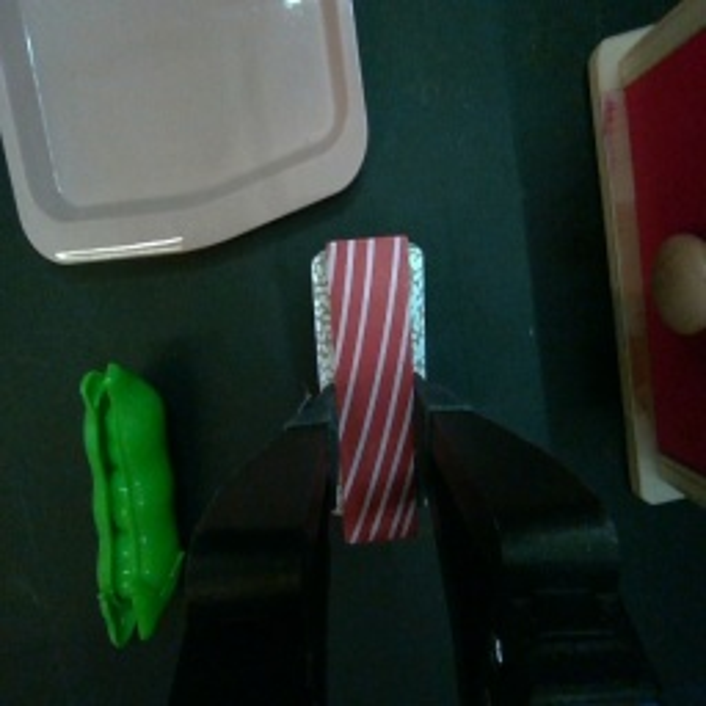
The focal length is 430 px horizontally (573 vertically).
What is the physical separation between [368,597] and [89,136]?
17.2cm

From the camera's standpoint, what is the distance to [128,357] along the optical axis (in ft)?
0.561

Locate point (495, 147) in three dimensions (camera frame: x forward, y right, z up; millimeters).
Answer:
(161, 52, 57)

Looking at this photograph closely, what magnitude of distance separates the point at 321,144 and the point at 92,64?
0.090m

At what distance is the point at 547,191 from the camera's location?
162 millimetres

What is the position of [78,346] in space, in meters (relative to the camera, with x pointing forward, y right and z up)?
(0.172, -0.111, 0.001)

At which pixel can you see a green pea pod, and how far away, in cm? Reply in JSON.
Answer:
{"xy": [122, 497], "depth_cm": 14.6}

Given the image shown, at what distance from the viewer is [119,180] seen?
16.5cm

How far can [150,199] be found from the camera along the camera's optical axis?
16.5cm

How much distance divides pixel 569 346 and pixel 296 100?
0.124 m

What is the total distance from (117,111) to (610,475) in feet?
0.711

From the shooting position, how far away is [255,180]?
0.524 ft

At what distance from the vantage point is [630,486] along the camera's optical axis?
16.7 cm

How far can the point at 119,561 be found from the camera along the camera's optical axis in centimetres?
14.8

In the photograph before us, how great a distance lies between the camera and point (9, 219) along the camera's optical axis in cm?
17.0
